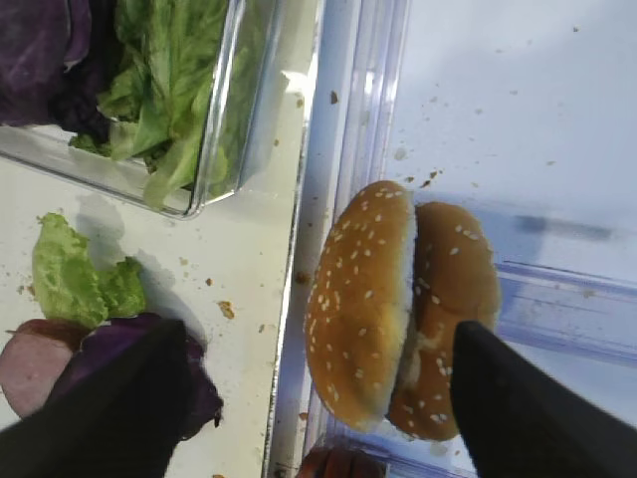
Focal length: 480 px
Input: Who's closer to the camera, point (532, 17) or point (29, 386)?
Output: point (532, 17)
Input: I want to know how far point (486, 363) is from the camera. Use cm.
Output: approximately 9.7 centimetres
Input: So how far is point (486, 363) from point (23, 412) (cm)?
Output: approximately 25.9 centimetres
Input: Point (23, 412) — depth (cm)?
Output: approximately 25.8 centimetres
